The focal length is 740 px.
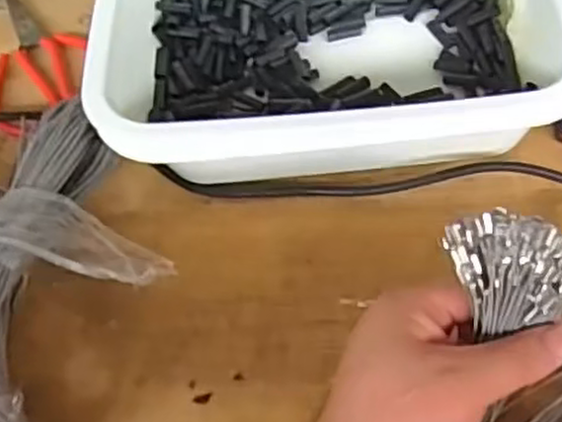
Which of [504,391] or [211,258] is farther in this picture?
[211,258]

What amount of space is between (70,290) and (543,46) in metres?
0.327

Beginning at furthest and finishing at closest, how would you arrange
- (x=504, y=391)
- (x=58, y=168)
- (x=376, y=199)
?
(x=376, y=199) > (x=58, y=168) > (x=504, y=391)

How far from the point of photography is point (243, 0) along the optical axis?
54.0cm

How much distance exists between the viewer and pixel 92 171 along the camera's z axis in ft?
1.556

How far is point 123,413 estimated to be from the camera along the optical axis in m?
0.424

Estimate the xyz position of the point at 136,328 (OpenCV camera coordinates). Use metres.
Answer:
(-0.084, 0.069, 0.445)

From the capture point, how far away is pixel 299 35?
0.529 meters

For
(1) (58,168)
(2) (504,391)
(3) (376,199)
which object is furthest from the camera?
(3) (376,199)

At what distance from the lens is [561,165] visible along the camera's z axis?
1.545ft

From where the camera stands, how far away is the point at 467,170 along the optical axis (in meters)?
0.475

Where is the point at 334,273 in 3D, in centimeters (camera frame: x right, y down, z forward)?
(3.3, 3.8, 45.0)

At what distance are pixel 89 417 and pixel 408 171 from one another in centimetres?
24.5

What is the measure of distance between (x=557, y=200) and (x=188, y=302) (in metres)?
0.241

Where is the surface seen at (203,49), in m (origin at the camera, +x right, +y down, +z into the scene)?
(-0.054, -0.113, 0.520)

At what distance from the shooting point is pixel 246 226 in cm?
47.6

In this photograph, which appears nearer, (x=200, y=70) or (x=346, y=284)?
(x=346, y=284)

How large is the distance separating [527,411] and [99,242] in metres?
0.241

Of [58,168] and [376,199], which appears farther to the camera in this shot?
[376,199]

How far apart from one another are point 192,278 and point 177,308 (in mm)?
21

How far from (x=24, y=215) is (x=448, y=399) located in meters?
0.245

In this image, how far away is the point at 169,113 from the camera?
48.2cm

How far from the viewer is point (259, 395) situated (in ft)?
1.367
